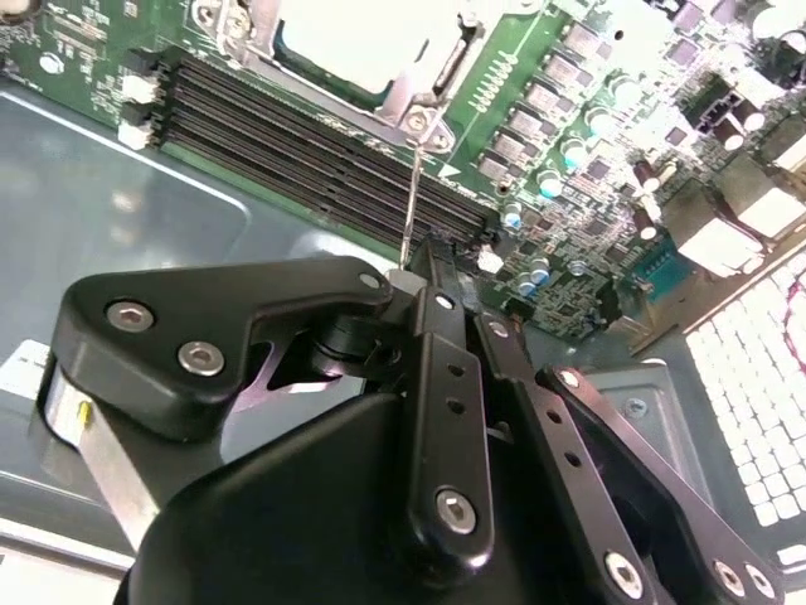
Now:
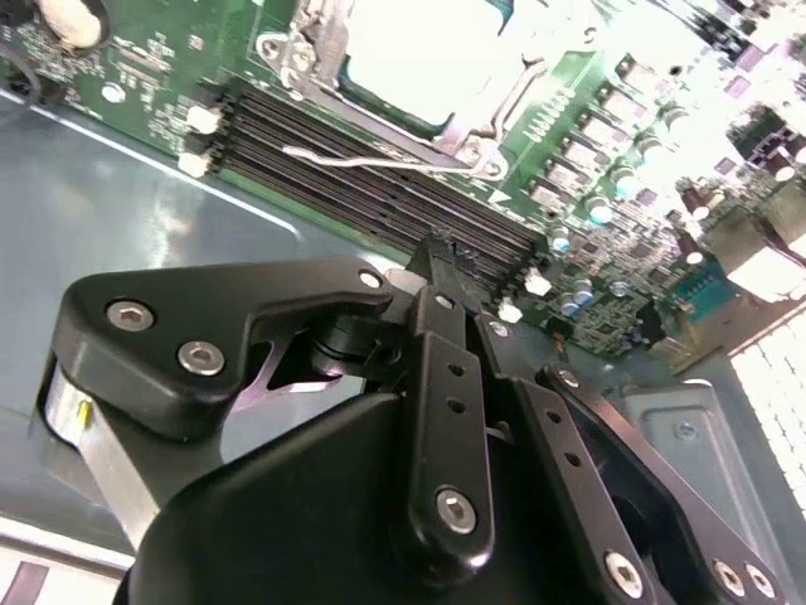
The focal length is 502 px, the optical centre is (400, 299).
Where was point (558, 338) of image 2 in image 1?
[516, 319]
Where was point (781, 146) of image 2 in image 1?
[728, 113]
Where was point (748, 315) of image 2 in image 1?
[703, 292]
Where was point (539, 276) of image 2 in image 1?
[491, 253]
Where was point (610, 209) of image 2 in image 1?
[561, 183]
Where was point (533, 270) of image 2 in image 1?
[485, 247]
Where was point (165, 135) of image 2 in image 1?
[108, 108]
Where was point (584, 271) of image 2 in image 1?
[541, 249]
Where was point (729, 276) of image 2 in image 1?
[681, 250]
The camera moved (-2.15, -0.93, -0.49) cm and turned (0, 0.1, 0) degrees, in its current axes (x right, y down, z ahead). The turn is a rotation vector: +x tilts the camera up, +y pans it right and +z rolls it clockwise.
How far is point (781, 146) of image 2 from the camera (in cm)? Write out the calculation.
Same point in image 1: (728, 113)
Lens distortion: small
Corrected for the turn = (728, 113) rotated by (0, -0.1, 0) degrees = (727, 113)
Disparity in x = 727 - 781 = -54 px
Pixels from centre = 727 - 400 = 327 px
Depth = (focal length * move right - pixels from centre * move ahead) / disparity = (502 * (-2.15) - 327 * (-0.49)) / (-54) = (-1079.3 - (-160.23)) / (-54) = -919.07 / (-54) = 17.0 cm
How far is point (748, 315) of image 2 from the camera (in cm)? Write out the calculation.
Same point in image 1: (703, 292)
Lens distortion: small
Corrected for the turn = (703, 292) rotated by (0, -0.1, 0) degrees = (702, 292)
Disparity in x = 702 - 748 = -46 px
Pixels from centre = 702 - 400 = 302 px
Depth = (focal length * move right - pixels from centre * move ahead) / disparity = (502 * (-2.15) - 302 * (-0.49)) / (-46) = (-1079.3 - (-147.98)) / (-46) = -931.32 / (-46) = 20.2 cm
